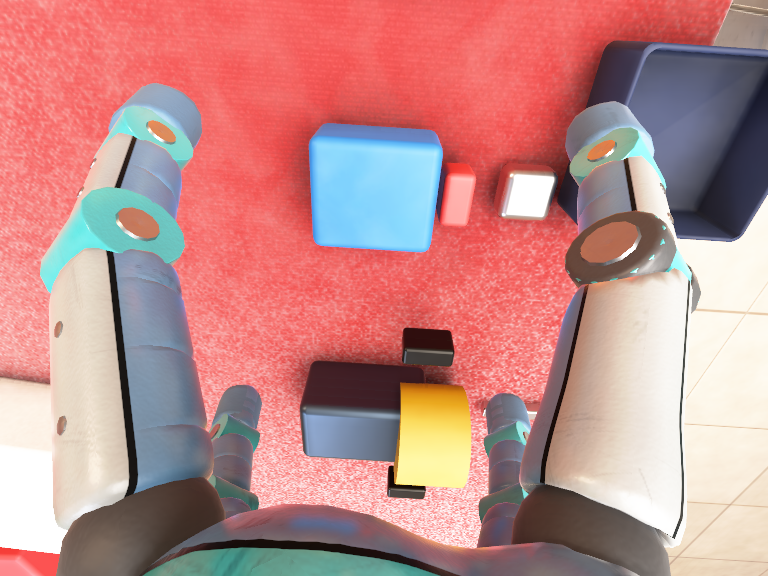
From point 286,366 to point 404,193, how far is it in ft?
0.947

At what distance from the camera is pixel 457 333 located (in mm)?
452

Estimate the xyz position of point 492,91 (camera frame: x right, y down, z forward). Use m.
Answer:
(0.087, -0.157, 0.315)

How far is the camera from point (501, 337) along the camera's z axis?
1.488ft

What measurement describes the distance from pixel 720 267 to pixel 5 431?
1772mm

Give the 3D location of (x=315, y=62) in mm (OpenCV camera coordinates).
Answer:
(-54, -176, 308)

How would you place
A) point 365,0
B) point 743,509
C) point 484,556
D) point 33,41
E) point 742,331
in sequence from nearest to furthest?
1. point 484,556
2. point 365,0
3. point 33,41
4. point 742,331
5. point 743,509

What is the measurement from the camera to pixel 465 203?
1.032 feet

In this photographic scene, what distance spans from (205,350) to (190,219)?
0.174 meters

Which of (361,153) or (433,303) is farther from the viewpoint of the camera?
(433,303)

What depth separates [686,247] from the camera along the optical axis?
1.257 metres

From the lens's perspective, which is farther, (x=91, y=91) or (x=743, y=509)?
(x=743, y=509)

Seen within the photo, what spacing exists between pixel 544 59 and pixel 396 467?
0.402 m

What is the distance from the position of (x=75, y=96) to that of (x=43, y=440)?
0.384m

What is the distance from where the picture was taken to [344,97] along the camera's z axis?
1.052ft

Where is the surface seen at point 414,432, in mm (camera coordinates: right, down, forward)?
(31, 146, 398)

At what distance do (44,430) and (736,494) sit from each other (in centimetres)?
281.8

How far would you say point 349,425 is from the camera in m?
0.424

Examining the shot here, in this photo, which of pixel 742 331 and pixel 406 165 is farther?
pixel 742 331

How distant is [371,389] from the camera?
0.440m

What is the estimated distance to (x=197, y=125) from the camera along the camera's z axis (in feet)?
0.299

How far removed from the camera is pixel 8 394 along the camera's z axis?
49.1 centimetres

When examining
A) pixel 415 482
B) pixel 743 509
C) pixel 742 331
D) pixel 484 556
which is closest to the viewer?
pixel 484 556
